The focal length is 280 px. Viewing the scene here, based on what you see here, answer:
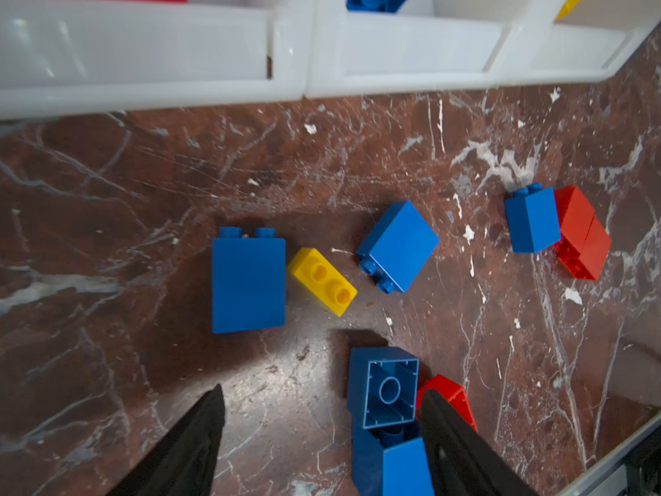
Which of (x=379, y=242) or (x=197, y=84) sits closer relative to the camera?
(x=197, y=84)

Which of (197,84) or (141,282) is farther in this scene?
(141,282)

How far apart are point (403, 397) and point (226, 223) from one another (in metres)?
0.13

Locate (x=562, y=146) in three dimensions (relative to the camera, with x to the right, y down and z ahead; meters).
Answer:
(0.193, -0.079, 0.238)

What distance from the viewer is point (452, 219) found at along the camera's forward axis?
0.623 feet

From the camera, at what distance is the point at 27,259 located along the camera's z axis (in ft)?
0.34

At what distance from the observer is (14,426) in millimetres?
103

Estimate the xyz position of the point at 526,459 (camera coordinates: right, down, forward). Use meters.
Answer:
(0.154, 0.156, 0.225)

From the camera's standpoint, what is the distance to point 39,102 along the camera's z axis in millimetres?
81

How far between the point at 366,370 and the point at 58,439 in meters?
0.13

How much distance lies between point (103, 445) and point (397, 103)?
0.716 ft

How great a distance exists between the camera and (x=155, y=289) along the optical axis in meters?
0.12

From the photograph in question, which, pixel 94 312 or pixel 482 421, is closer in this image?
pixel 94 312

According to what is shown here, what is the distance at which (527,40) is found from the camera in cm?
14.7

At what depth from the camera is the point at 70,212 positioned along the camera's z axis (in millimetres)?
108

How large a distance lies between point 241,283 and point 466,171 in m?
0.17

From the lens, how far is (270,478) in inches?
5.63
